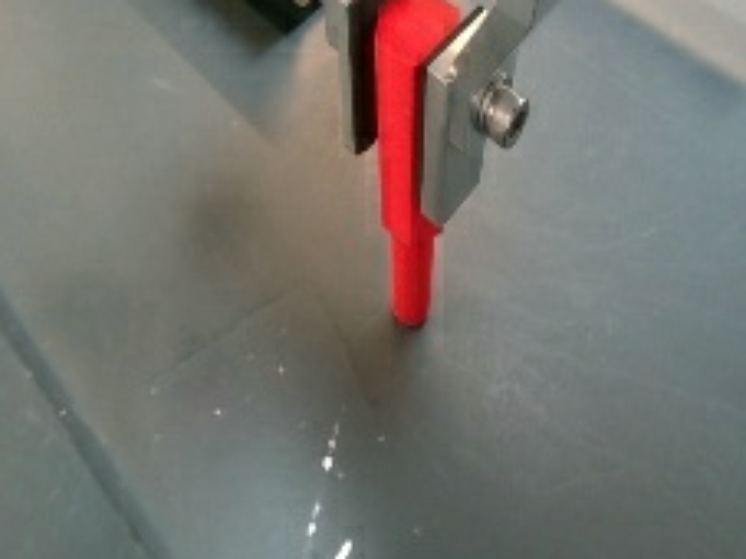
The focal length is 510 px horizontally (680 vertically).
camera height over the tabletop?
It's 7.3 inches up.

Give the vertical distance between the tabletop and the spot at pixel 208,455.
It's 0.0 inches up.

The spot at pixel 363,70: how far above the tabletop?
It's 3.5 inches up.

